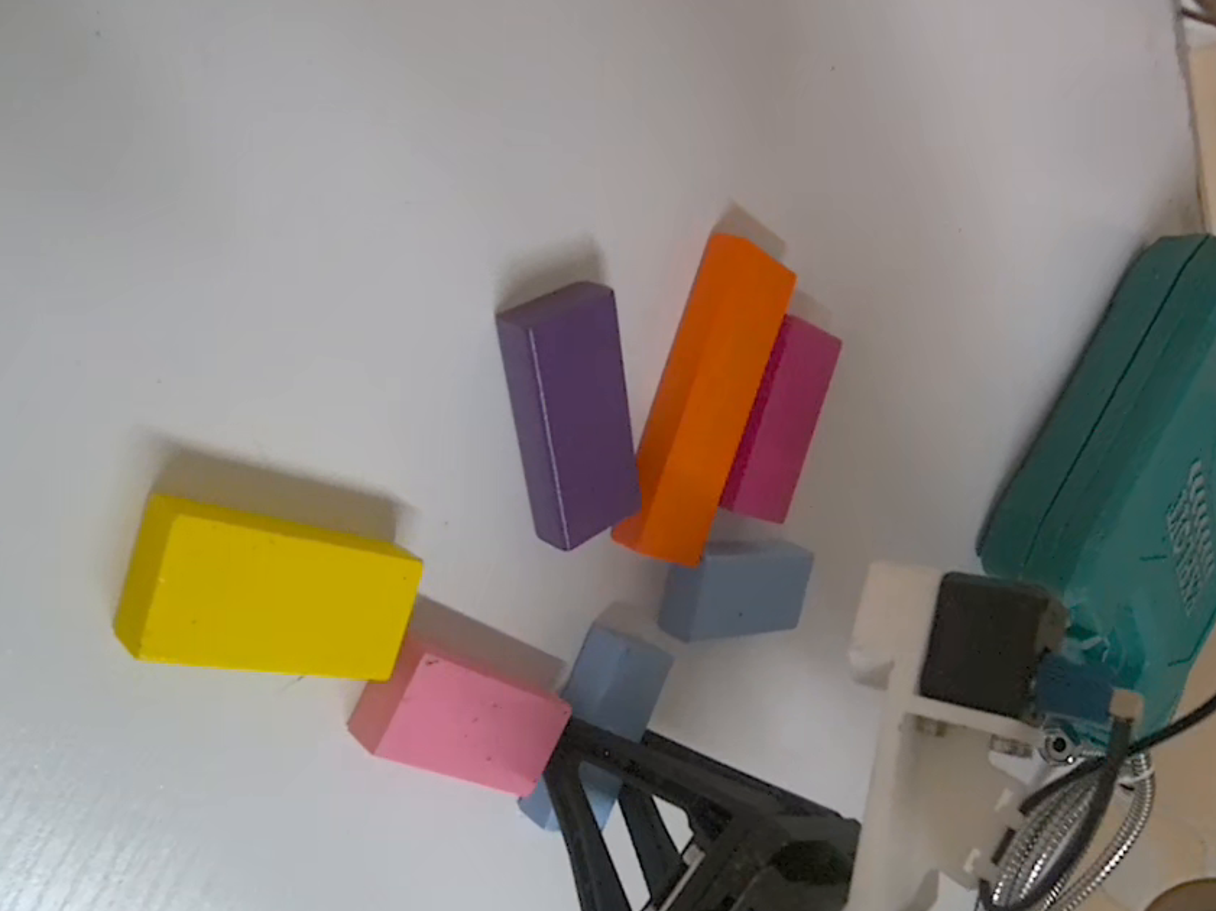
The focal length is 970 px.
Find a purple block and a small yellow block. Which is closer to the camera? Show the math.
Purple block: at (560, 340), depth ~ 24.0 cm
Small yellow block: at (242, 593), depth ~ 20.3 cm
Compare the depths: 20.3 < 24.0
Closer to the camera: small yellow block
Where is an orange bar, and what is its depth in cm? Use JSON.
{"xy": [743, 292], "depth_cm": 27.8}
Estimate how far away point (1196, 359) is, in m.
0.44
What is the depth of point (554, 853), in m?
0.32
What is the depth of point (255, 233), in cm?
19.5
